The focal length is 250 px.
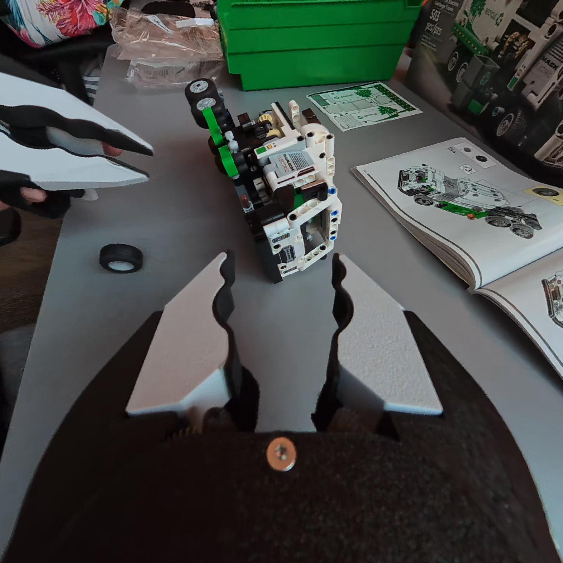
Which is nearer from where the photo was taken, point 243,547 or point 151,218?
point 243,547

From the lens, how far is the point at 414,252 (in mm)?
241

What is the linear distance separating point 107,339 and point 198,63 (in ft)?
1.533

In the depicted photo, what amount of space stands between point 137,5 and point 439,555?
3.740 ft

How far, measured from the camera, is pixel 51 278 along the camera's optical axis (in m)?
0.224

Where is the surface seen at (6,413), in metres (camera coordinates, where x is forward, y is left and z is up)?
(0.274, 0.292, -0.140)

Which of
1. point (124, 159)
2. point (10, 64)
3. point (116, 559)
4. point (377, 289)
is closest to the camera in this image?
point (116, 559)

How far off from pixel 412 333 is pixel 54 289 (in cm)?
27.4

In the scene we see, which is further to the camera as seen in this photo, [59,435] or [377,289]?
[377,289]

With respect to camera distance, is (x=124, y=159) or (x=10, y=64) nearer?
(x=10, y=64)

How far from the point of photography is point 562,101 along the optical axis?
257mm

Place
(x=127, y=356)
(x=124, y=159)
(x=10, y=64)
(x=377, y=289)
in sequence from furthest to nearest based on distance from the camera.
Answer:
(x=124, y=159), (x=10, y=64), (x=377, y=289), (x=127, y=356)

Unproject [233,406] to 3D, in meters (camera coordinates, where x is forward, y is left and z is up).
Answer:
(0.170, 0.032, -0.084)

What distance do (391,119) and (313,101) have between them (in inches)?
4.93

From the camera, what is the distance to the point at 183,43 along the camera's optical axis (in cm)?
39.5

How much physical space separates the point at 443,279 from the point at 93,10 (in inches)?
39.39

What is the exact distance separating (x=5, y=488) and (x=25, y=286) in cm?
127.3

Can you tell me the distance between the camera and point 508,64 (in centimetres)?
29.0

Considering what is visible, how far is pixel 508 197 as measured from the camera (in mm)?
265

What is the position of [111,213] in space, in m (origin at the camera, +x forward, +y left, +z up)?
(0.266, 0.177, 0.071)

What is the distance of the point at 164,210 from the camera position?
26.9cm

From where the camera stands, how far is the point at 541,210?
242 mm

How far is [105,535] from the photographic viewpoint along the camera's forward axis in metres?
0.041
